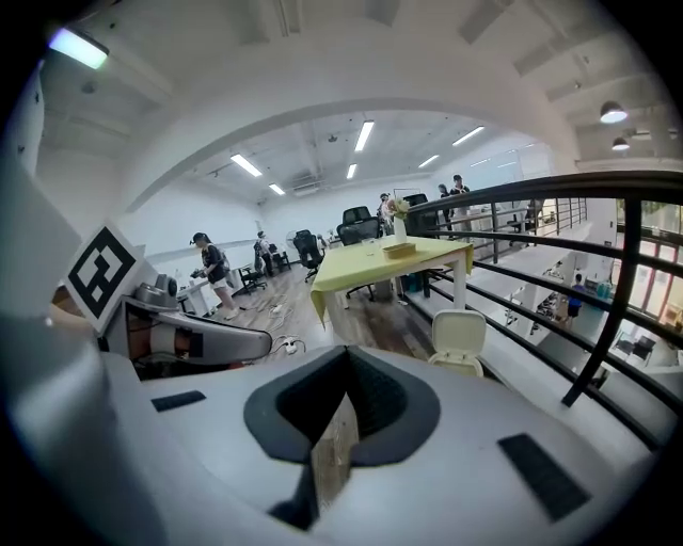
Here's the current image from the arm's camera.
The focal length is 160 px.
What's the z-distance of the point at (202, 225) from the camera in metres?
Approximately 3.05 m
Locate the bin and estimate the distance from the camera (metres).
(458, 340), 0.49 m
